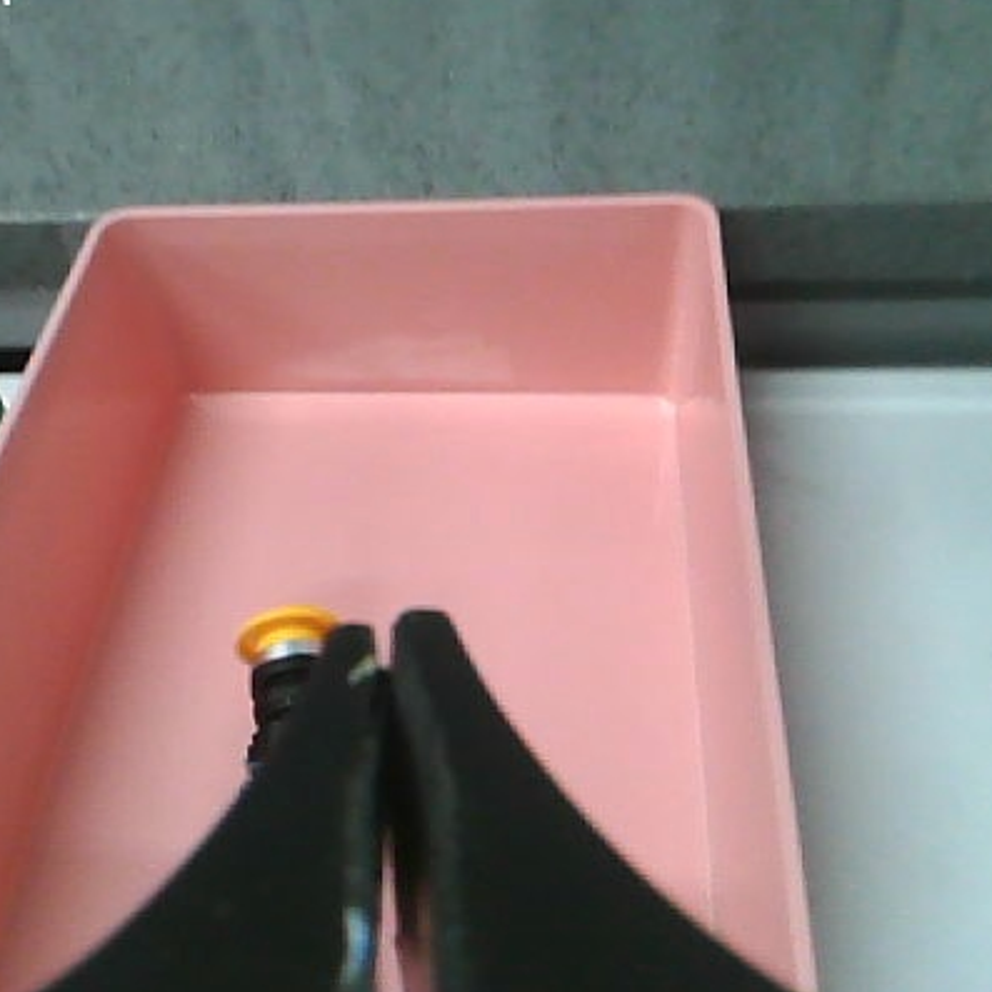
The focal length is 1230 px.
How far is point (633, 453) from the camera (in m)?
0.496
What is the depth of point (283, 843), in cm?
7.6
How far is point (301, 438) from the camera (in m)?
0.524
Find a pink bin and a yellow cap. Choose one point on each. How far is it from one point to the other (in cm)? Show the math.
Pink bin: pixel (371, 411), depth ≈ 53.0 cm
Yellow cap: pixel (293, 623), depth ≈ 41.6 cm
Gap in the image plane ≈ 7.3 cm
Depth gap = 53.0 - 41.6 = 11.4 cm
Distance = sqrt(gap in the image plane^2 + depth gap^2) = sqrt(7.3^2 + 11.4^2) = 13.5 cm
